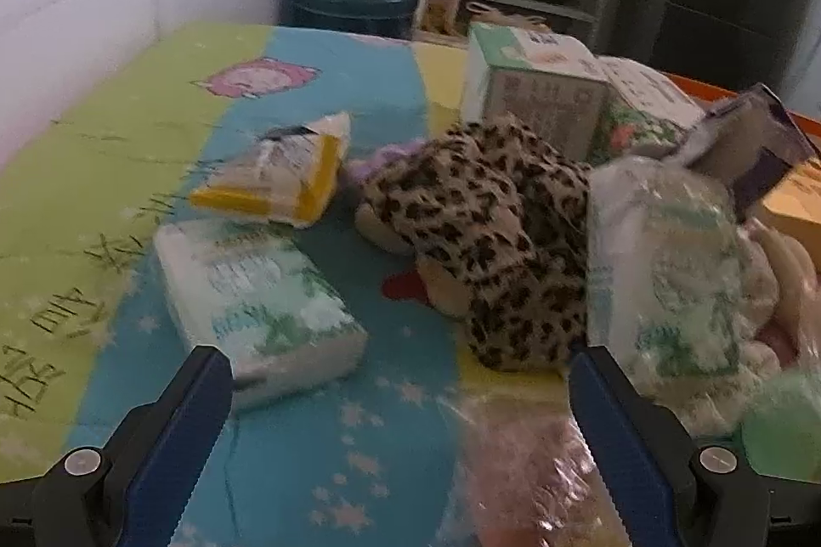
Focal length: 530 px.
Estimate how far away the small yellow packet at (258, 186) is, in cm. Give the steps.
Actual size ≈ 5.7 cm
Opposite edges: (192, 204), (339, 165)
Size in pixels = √((339 − 192)² + (204 − 165)²) = 152 px
Depth = focal length × actual size / size in pixels = 530 × 5.7 / 152 = 19.9 cm
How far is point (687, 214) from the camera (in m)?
0.163
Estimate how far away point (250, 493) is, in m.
0.131
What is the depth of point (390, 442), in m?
0.153
